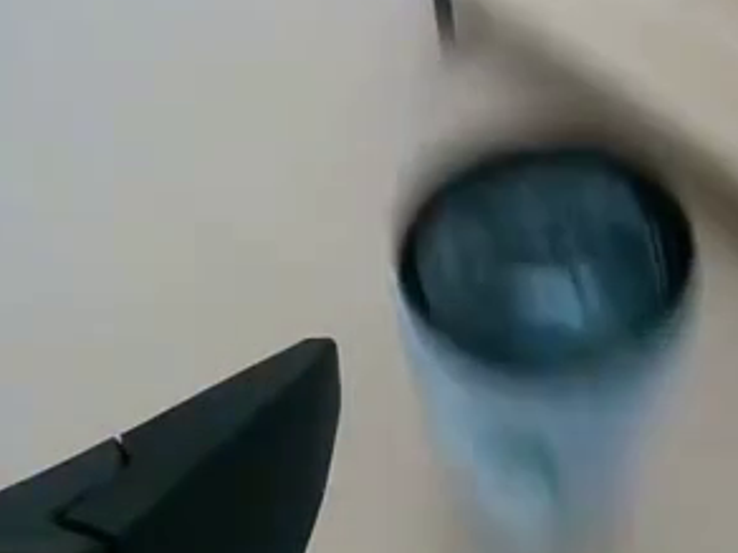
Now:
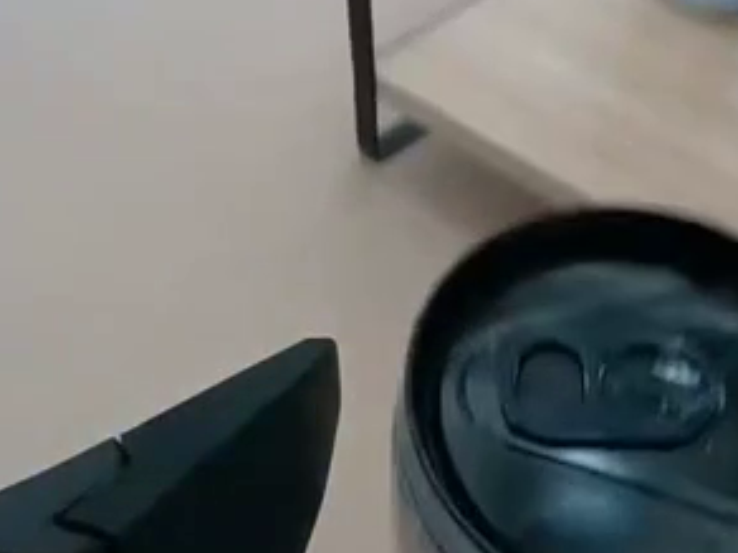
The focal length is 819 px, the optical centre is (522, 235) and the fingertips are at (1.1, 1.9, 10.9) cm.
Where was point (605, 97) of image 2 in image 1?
out of view
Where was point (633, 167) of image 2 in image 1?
[686, 66]
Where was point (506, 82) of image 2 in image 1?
out of view
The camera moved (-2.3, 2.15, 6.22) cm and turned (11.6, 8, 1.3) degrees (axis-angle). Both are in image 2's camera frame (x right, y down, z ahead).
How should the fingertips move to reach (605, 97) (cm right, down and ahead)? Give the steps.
In image 1: out of view, so can't triangulate
Depth by eye ~ 32.0 cm
Right of the camera = (x - centre x) * depth / focal length = (605 - 522) * 32.0 / 819 = 3.2 cm
Down from the camera = (y - centre y) * depth / focal length = (97 - 235) * 32.0 / 819 = -5.4 cm
From the fingertips = (right, down, depth) - fingertips = (3.2, -5.4, 32.0) - (1.1, 1.9, 10.9) = (2.1, -7.3, 21.1) cm
Would closing now pinch that exact spot? no
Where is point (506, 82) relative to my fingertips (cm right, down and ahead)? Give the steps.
In image 1: out of view, so can't triangulate
Depth by eye ~ 32.1 cm
Right of the camera = (x - centre x) * depth / focal length = (506 - 522) * 32.1 / 819 = -0.6 cm
Down from the camera = (y - centre y) * depth / focal length = (82 - 235) * 32.1 / 819 = -6.0 cm
From the fingertips = (right, down, depth) - fingertips = (-0.6, -6.0, 32.1) - (1.1, 1.9, 10.9) = (-1.7, -7.9, 21.2) cm
Would closing now pinch that exact spot? no
